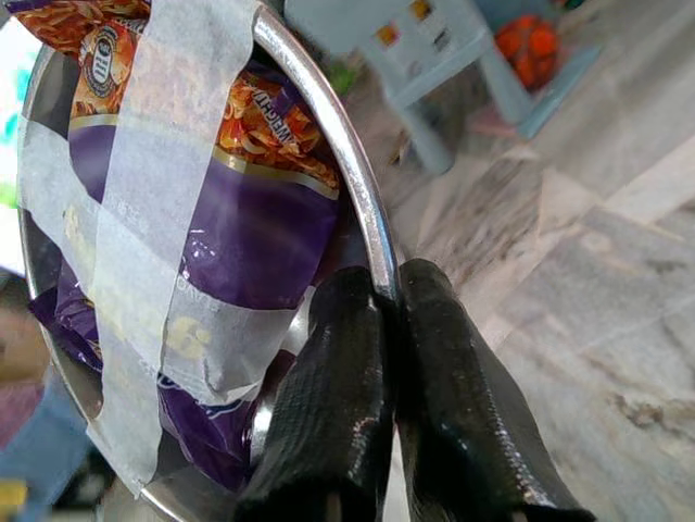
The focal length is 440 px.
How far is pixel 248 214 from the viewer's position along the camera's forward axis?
0.10 m

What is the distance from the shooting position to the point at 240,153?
0.324 ft

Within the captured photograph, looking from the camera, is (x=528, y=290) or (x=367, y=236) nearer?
(x=367, y=236)

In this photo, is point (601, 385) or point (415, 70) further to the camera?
point (415, 70)

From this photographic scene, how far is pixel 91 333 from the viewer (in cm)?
15.0

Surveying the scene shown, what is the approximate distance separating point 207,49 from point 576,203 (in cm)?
101.7

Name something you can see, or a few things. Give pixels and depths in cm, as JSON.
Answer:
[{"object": "bowl", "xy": [336, 140], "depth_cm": 8.9}]

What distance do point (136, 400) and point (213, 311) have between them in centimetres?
5.6

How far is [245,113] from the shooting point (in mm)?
96

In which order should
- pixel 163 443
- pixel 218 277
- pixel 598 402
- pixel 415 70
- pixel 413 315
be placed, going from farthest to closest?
pixel 415 70
pixel 598 402
pixel 163 443
pixel 218 277
pixel 413 315

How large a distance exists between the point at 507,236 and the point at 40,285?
3.219 feet

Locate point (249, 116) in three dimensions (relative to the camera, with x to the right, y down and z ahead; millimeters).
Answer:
(-21, -30, 96)

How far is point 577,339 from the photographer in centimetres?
82.4

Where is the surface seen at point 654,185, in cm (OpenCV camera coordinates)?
(61.4, -14.2, 87.8)

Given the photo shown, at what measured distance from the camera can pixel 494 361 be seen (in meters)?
0.07

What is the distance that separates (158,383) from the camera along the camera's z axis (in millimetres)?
128

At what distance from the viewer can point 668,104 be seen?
941mm

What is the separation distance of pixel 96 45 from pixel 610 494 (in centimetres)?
84.6
